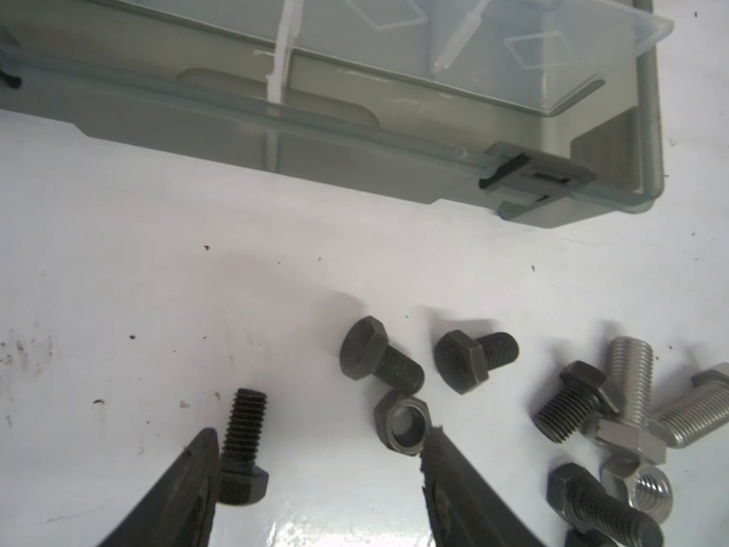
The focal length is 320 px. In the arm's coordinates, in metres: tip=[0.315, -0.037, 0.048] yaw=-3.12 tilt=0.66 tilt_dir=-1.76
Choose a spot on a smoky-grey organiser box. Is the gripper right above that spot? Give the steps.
Smoky-grey organiser box: pixel (315, 151)
Going straight down, the gripper lands at: (303, 414)
Offset right in the image ≈ 0.000 m
Offset up in the image ≈ 0.093 m
Image right, in the arm's axes = (cos(yaw), sin(yaw)) = (cos(-3.12), sin(-3.12)) = (-1.000, -0.022)
Image up, in the arm's axes = (-sin(yaw), cos(yaw)) = (0.022, -1.000)
Move = offset right * image right + offset up * image up = 0.000 * (-1.000, -0.022) + 0.093 * (0.022, -1.000) = (0.002, -0.093) m
Goal = tip + move = (0.315, -0.037) + (0.002, -0.093) = (0.317, -0.130) m
Length of the move = sqrt(0.002^2 + (-0.093)^2) = 0.093 m
Lined up (within 0.02 m)? 0.093 >= 0.02, so no
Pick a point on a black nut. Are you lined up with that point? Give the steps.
Black nut: pixel (406, 426)
Going straight down, the gripper lands at: (303, 414)
Offset right in the image ≈ 0.045 m
Offset up in the image ≈ -0.007 m
Image right, in the arm's axes = (cos(yaw), sin(yaw)) = (cos(-3.12), sin(-3.12)) = (-1.000, -0.022)
Image up, in the arm's axes = (-sin(yaw), cos(yaw)) = (0.022, -1.000)
Move = offset right * image right + offset up * image up = 0.045 * (-1.000, -0.022) + (-0.007) * (0.022, -1.000) = (-0.045, 0.006) m
Goal = tip + move = (0.315, -0.037) + (-0.045, 0.006) = (0.270, -0.031) m
Length of the move = sqrt((-0.045)^2 + 0.006^2) = 0.045 m
Lined up (within 0.02 m)? 0.045 >= 0.02, so no
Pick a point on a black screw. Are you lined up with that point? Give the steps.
Black screw: pixel (241, 447)
Going straight down, the gripper lands at: (303, 414)
Offset right in the image ≈ -0.024 m
Offset up in the image ≈ -0.006 m
Image right, in the arm's axes = (cos(yaw), sin(yaw)) = (cos(-3.12), sin(-3.12)) = (-1.000, -0.022)
Image up, in the arm's axes = (-sin(yaw), cos(yaw)) = (0.022, -1.000)
Move = offset right * image right + offset up * image up = -0.024 * (-1.000, -0.022) + (-0.006) * (0.022, -1.000) = (0.024, 0.007) m
Goal = tip + move = (0.315, -0.037) + (0.024, 0.007) = (0.339, -0.030) m
Length of the move = sqrt(0.024^2 + 0.007^2) = 0.025 m
Lined up (within 0.02 m)? 0.025 >= 0.02, so no
